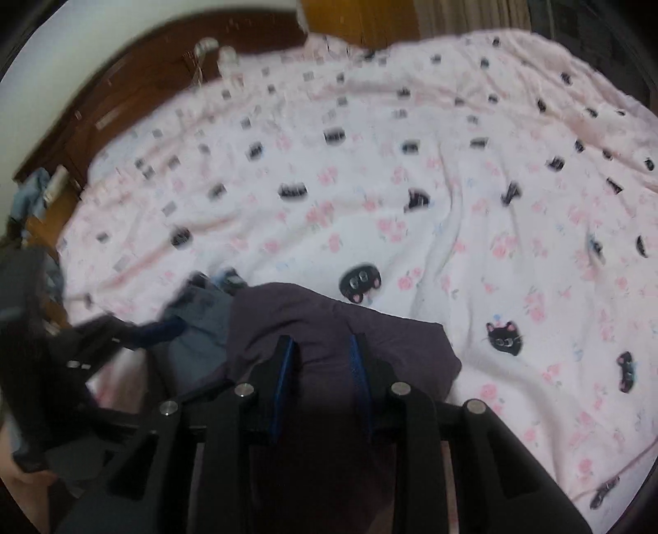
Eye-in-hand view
(1) Does pixel x=431, y=362 appear deeper in the image than pixel x=206, y=200?
Solution: Nope.
(2) Checking: how far is pixel x=519, y=143 from my camera right now? Reply in plain English.
Solution: The depth at pixel x=519, y=143 is 252 millimetres.
(3) From this vantage point, how far off is pixel x=365, y=393? Reply in plain English.
Solution: Measured from the camera, pixel x=365, y=393 is 81 millimetres away.
